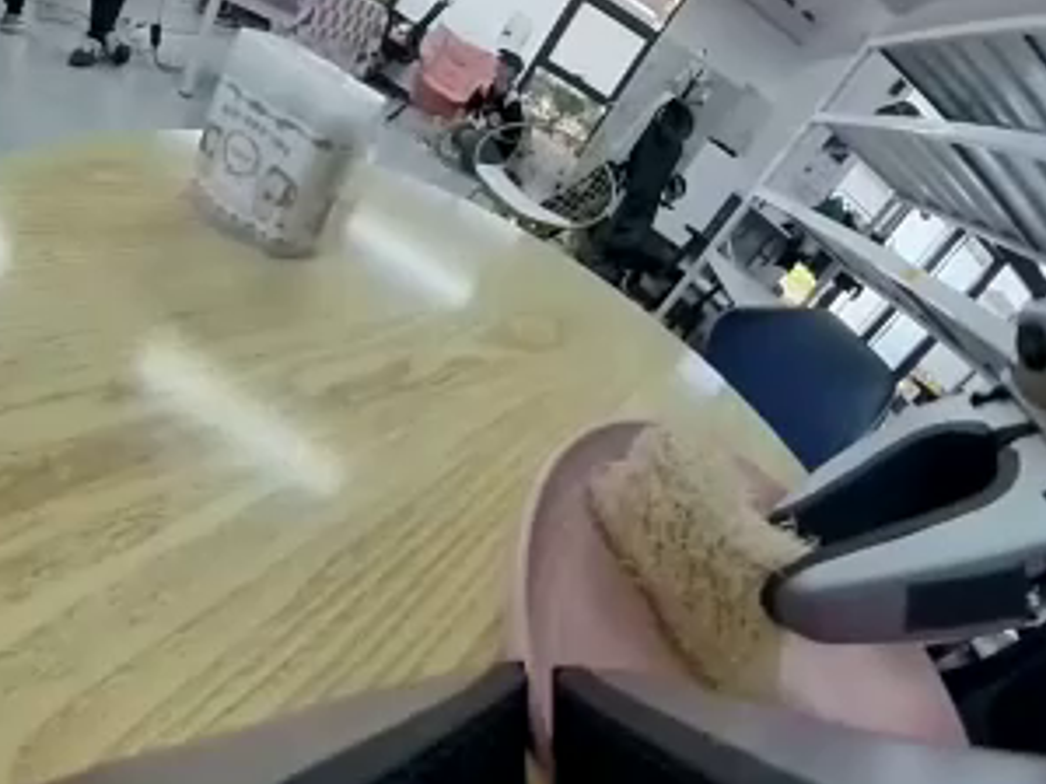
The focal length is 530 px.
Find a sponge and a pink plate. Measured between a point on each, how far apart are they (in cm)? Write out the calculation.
Sponge: pixel (680, 523), depth ≈ 16.3 cm
Pink plate: pixel (578, 610), depth ≈ 15.4 cm
Offset in the image plane ≈ 4.1 cm
Depth offset = 16.3 - 15.4 = 0.9 cm
Straight-line distance = sqrt(offset in the image plane^2 + depth offset^2) = sqrt(4.1^2 + 0.9^2) = 4.2 cm
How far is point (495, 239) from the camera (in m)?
0.411
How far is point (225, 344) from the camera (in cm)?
17.4
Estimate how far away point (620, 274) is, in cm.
308.0
